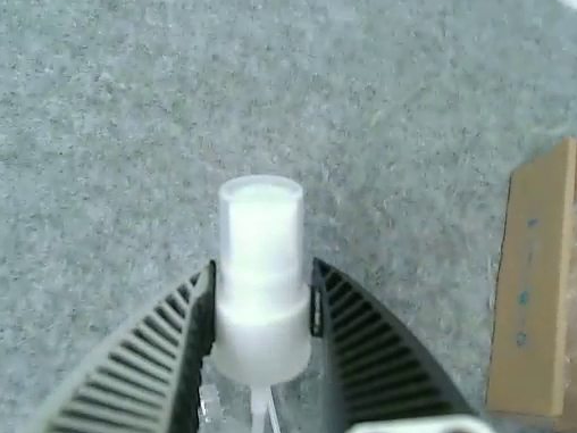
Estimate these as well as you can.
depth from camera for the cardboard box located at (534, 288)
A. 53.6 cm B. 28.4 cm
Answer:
B.
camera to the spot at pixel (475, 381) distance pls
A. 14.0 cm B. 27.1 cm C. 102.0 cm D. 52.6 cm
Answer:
B.
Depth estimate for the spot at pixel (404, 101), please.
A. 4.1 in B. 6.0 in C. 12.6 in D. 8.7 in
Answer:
C.
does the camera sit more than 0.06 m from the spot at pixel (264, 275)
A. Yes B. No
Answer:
A.
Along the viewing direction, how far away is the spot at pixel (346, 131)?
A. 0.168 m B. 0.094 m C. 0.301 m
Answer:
C.
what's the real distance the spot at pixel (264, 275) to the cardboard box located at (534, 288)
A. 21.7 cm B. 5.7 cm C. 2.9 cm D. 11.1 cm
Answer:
A.
